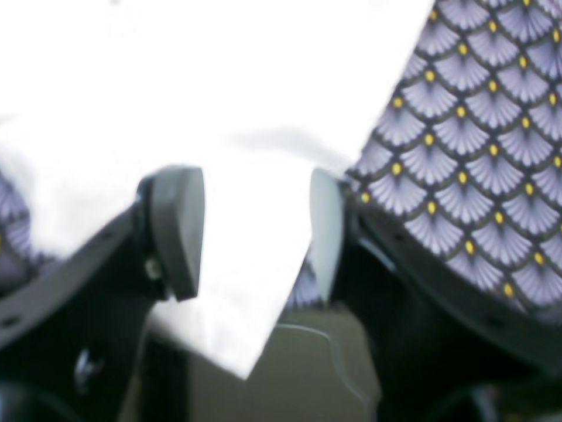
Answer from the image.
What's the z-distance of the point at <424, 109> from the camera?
19.4 cm.
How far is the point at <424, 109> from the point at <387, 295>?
15.3 cm.
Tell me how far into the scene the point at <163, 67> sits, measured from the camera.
17.4 cm.
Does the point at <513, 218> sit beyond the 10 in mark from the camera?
No.
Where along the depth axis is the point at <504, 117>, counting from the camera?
19.9 cm.
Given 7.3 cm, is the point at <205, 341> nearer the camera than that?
No.
